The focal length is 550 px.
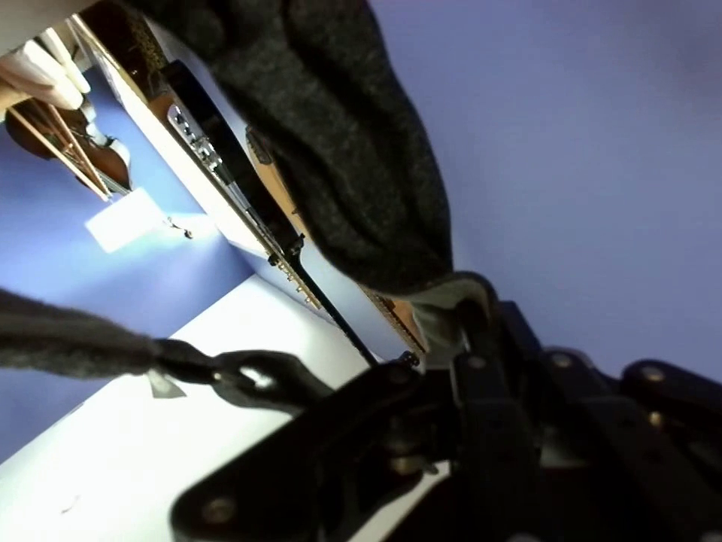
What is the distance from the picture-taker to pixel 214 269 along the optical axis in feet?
11.208

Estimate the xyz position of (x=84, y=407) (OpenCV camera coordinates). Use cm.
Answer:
(-148.3, 73.6, 303.9)

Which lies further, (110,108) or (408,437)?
(110,108)

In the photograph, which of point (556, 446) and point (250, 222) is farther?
point (250, 222)

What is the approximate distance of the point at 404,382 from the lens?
0.382 ft

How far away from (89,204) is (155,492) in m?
1.598

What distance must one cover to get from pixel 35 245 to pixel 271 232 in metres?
2.492

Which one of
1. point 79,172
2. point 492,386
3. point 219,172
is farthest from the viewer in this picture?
point 79,172

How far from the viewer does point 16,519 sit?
2528 millimetres

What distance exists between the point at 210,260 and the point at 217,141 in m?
2.579

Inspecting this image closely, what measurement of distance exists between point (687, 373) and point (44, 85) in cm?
223.8

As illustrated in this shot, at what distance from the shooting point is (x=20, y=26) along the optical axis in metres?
0.372

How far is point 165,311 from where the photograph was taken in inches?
129.52

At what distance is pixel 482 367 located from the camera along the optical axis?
0.402 feet

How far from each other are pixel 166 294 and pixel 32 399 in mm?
859

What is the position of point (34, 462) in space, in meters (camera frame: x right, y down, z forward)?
(-1.623, 0.957, 2.830)

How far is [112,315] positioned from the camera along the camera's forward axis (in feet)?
10.361

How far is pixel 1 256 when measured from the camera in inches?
113.70

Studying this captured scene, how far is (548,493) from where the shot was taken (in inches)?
2.97

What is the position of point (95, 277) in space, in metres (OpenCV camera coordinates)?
(-1.452, 0.036, 3.096)

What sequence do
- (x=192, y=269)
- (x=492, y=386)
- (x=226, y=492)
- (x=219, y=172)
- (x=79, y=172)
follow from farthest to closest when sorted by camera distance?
(x=192, y=269) → (x=79, y=172) → (x=219, y=172) → (x=492, y=386) → (x=226, y=492)

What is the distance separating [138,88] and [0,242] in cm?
222.3

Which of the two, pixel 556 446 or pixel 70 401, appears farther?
pixel 70 401
